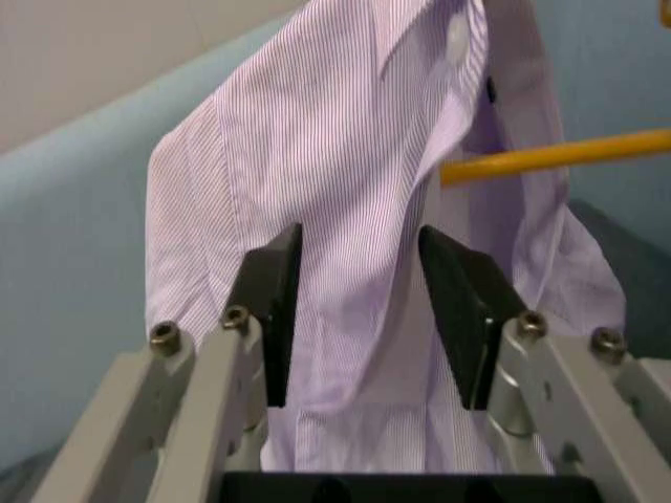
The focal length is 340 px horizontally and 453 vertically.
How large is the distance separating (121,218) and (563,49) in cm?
71.9

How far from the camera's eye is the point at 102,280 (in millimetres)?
565

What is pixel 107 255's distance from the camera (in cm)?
54.6

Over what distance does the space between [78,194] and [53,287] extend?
147mm

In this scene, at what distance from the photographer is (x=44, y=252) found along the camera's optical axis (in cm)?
52.6

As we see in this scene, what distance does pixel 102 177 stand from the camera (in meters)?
0.50

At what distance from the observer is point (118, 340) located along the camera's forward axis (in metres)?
0.61

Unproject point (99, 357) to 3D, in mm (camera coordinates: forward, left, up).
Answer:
(624, 434, -145)

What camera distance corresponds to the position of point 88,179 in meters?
0.50

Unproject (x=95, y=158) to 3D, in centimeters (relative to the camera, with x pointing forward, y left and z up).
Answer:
(49.3, 34.8, 10.4)

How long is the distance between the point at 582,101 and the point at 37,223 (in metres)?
0.86

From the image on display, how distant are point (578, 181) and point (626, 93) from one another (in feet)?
0.46

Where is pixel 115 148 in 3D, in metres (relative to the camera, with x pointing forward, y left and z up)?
(0.492, 0.318, 0.116)

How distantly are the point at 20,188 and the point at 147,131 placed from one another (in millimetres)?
205

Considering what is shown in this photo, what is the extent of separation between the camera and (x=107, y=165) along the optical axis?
1.624ft

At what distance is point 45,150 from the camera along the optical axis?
494 mm

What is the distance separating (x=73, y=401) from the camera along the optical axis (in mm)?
652

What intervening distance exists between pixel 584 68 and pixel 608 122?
0.07 meters
